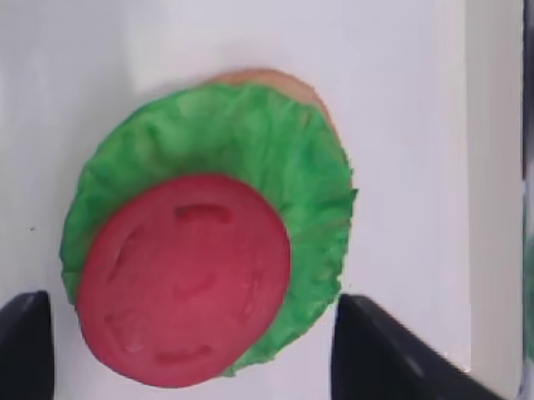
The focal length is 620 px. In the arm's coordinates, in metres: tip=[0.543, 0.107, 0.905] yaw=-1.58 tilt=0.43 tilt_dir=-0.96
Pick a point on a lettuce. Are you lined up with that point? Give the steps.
Lettuce: at (289, 152)
Spot straight below the gripper: (87, 221)
Offset right in the image ≈ 0.078 m
Offset up in the image ≈ 0.021 m
Image right, in the arm's axes = (cos(yaw), sin(yaw)) = (cos(-1.58), sin(-1.58)) = (-0.009, -1.000)
Image up, in the arm's axes = (-sin(yaw), cos(yaw)) = (1.000, -0.009)
Move = offset right × image right + offset up × image up = 0.078 × (-0.009, -1.000) + 0.021 × (1.000, -0.009) = (0.020, -0.078) m
New position = tip + move = (0.543, 0.107) + (0.020, -0.078) = (0.563, 0.029) m
Length of the move = √(0.020² + (-0.078)²) = 0.081 m
Lined up (within 0.02 m)? 0.081 ≥ 0.02, so no
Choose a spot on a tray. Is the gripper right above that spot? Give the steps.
Tray: at (163, 1)
Spot straight below the gripper: (87, 221)
Offset right in the image ≈ 0.032 m
Offset up in the image ≈ 0.076 m
Image right, in the arm's axes = (cos(yaw), sin(yaw)) = (cos(-1.58), sin(-1.58)) = (-0.009, -1.000)
Image up, in the arm's axes = (-sin(yaw), cos(yaw)) = (1.000, -0.009)
Move = offset right × image right + offset up × image up = 0.032 × (-0.009, -1.000) + 0.076 × (1.000, -0.009) = (0.076, -0.033) m
New position = tip + move = (0.543, 0.107) + (0.076, -0.033) = (0.619, 0.074) m
Length of the move = √(0.076² + (-0.033)²) = 0.083 m
Lined up (within 0.02 m)? 0.083 ≥ 0.02, so no
